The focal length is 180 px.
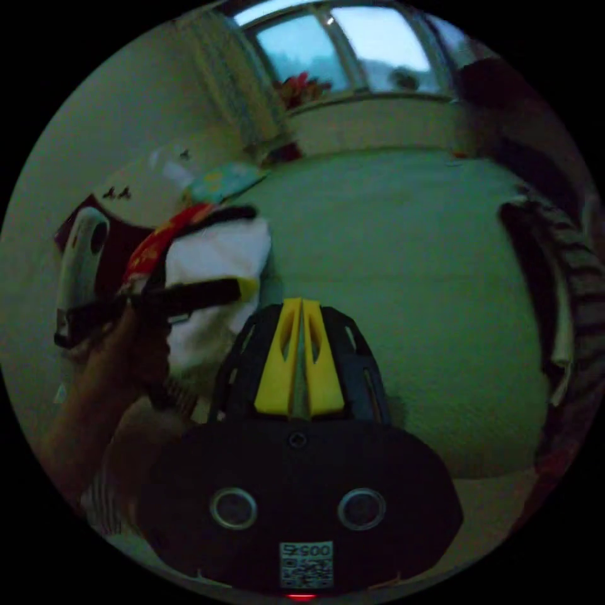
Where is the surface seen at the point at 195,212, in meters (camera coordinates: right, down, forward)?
(-0.626, -0.551, 0.820)

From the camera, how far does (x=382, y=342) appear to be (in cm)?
21.3

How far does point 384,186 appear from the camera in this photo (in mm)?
465

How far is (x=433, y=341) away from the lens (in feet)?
0.610

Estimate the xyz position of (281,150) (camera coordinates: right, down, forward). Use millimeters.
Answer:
(-229, -1600, 1374)

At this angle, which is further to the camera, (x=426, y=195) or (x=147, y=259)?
(x=147, y=259)

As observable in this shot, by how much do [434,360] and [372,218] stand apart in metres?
0.339

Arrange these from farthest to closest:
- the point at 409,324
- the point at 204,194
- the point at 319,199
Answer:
the point at 204,194 → the point at 319,199 → the point at 409,324

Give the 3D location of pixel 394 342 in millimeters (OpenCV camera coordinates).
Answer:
(116, 44, 207)

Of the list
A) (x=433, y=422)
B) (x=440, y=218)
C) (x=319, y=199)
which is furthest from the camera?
(x=319, y=199)

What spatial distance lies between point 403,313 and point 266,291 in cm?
24.8

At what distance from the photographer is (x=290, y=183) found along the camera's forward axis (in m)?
0.787

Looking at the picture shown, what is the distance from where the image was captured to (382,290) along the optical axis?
0.256 metres

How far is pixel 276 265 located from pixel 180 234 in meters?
0.494

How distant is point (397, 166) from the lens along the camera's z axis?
59.5 cm

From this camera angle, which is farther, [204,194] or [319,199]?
[204,194]

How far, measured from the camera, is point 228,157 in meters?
1.301

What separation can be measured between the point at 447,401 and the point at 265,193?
106.1cm

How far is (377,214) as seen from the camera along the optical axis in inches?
14.89

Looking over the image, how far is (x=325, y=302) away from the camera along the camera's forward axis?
0.930ft

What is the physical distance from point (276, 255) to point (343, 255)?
0.163 metres

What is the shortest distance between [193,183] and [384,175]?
1.225 meters

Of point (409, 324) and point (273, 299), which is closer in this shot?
point (409, 324)
